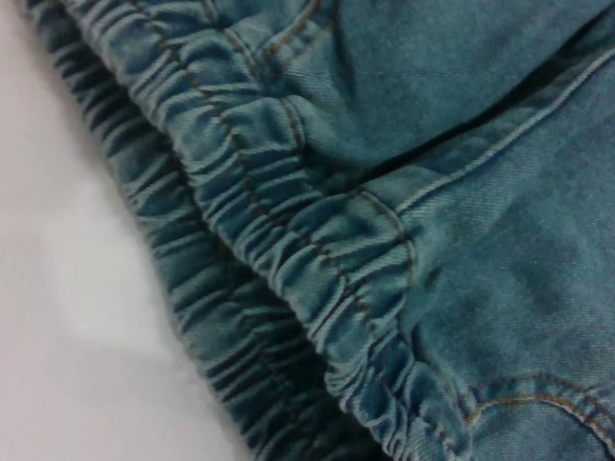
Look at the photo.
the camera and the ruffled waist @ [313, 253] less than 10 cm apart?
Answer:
No.
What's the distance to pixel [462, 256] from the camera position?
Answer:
23.8 cm.
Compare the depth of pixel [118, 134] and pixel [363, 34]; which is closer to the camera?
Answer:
Pixel [118, 134].
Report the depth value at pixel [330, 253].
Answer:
19.4 cm.
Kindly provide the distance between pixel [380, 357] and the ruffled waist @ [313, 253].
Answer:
4.0 cm.
